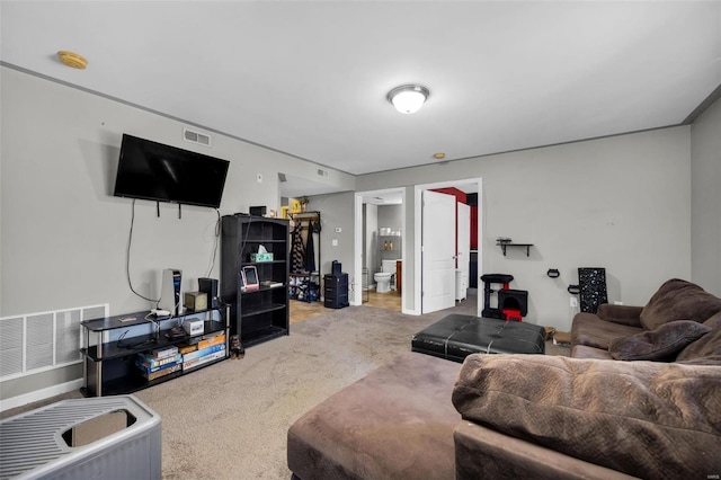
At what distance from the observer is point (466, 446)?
81 cm

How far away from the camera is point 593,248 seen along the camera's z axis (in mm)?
3693

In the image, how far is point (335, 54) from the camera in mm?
2068

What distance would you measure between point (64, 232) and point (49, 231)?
91 mm

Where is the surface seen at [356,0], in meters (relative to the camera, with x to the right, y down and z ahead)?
(-0.02, -1.30, 1.62)

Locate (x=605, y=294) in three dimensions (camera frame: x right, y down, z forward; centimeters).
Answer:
(289, 65, 352)

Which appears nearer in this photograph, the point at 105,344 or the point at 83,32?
the point at 83,32

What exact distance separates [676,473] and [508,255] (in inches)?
154

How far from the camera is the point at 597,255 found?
3666 millimetres

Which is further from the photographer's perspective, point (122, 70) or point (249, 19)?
point (122, 70)

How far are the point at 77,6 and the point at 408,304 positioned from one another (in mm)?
4898

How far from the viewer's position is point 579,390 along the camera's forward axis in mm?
763

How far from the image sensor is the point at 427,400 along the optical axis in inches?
54.3

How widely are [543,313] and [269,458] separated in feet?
12.3

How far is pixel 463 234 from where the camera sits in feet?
21.6

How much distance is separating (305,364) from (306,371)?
0.15 metres

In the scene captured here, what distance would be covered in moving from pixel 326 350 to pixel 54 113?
10.6ft

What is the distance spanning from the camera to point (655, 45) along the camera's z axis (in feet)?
6.46

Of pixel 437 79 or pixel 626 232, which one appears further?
pixel 626 232

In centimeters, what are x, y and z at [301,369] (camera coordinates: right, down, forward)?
(-57, 125, 288)

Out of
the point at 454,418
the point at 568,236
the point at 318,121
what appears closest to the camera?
the point at 454,418

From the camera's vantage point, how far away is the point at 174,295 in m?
2.77

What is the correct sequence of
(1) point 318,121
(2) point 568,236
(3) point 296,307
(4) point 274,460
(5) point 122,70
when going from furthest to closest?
(3) point 296,307 > (2) point 568,236 > (1) point 318,121 > (5) point 122,70 > (4) point 274,460
